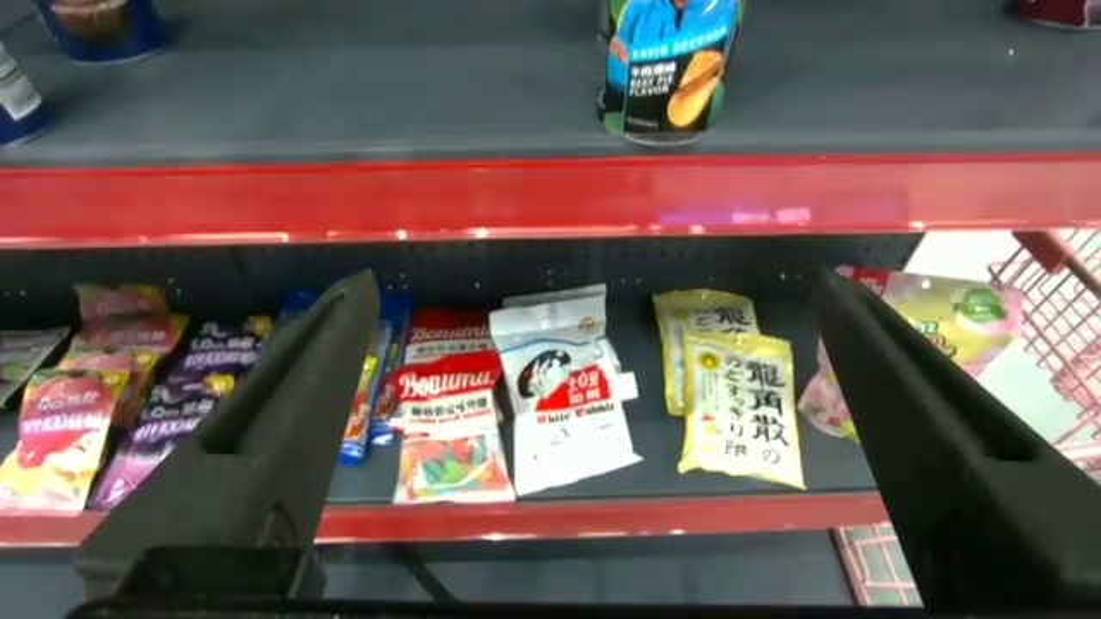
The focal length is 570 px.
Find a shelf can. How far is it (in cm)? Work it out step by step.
Position in the image: (666, 36)
Edge pixels: (603, 70), (725, 73)
Size in the image = √((725 - 603)² + (73 - 70)²) = 122 px
Real size ≈ 5.7 cm
Depth = focal length × real size / size in the image = 570 × 5.7 / 122 = 26.6 cm
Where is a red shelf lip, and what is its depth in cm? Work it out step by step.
Position in the image: (701, 195)
Edge pixels: (549, 158), (551, 235)
Size in the image = √((551 - 549)² + (235 - 158)²) = 77 px
Real size ≈ 4.0 cm
Depth = focal length × real size / size in the image = 570 × 4.0 / 77 = 29.6 cm
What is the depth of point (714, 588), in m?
0.896
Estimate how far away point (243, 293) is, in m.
0.755
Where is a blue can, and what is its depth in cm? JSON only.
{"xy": [109, 31], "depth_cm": 36.2}
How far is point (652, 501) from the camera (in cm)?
59.1
